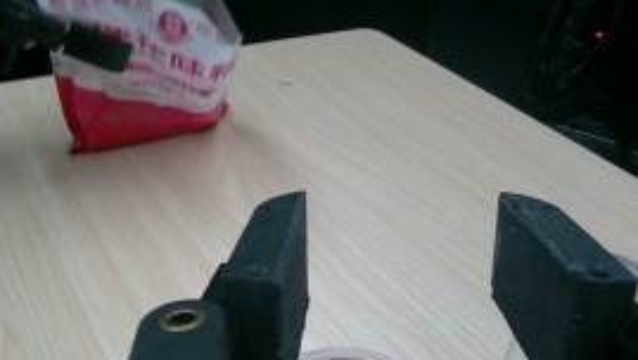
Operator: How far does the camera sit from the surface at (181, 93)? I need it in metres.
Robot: 0.420
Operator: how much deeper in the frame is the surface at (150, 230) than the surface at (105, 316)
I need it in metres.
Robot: 0.063
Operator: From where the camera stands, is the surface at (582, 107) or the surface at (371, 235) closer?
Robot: surface at (371, 235)
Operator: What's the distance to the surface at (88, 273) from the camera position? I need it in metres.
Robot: 0.337
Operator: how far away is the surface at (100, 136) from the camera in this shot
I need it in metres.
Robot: 0.431
